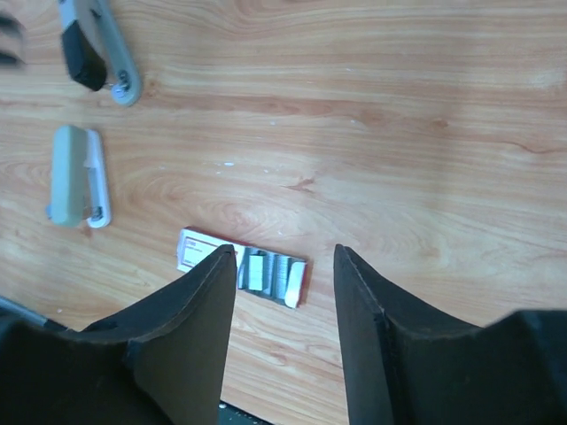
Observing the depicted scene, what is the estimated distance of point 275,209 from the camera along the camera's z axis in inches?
12.55

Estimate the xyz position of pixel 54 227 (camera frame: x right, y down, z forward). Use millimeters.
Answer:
(-270, 17, 446)

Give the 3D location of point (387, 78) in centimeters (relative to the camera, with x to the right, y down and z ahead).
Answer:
(7.7, -9.9, 27.9)

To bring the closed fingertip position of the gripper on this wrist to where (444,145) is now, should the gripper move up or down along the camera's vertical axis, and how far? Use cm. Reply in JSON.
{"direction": "up", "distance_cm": 6.4}

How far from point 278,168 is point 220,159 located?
0.060m

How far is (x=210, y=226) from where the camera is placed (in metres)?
0.348

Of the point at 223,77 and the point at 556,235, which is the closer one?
the point at 556,235

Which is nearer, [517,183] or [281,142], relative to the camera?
[517,183]

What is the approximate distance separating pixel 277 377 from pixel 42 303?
318 millimetres

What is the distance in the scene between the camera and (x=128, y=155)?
1.288ft

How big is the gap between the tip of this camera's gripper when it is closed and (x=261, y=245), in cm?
17.6

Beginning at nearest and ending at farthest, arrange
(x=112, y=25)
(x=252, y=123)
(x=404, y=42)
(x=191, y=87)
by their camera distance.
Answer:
(x=404, y=42) < (x=252, y=123) < (x=191, y=87) < (x=112, y=25)

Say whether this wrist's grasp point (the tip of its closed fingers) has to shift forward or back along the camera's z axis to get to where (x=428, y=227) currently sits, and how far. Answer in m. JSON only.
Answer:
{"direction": "forward", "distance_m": 0.118}

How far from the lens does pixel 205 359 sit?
0.096 metres

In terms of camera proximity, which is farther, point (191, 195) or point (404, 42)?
point (191, 195)

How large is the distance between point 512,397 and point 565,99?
10.31 inches

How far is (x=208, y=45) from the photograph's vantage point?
0.349 meters

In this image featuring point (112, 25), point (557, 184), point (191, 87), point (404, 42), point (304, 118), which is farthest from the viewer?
point (112, 25)

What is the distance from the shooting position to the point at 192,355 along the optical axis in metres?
0.085

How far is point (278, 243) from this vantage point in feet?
1.044

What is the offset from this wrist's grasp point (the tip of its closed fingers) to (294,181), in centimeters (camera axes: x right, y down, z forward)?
(1.5, -4.2, 16.2)

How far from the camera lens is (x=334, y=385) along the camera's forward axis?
0.297m

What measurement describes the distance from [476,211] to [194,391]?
0.228 meters

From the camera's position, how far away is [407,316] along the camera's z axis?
0.079m

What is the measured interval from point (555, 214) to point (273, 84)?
0.226m

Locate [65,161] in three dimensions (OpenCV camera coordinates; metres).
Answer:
(-0.215, -0.050, 0.371)

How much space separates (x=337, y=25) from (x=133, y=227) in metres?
0.272
